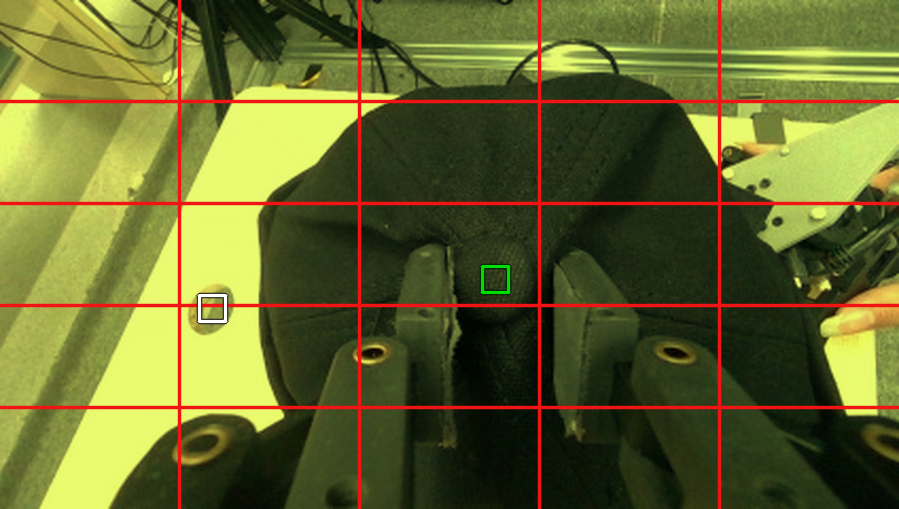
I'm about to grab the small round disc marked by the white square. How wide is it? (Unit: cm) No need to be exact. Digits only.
5
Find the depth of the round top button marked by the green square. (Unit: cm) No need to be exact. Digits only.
9
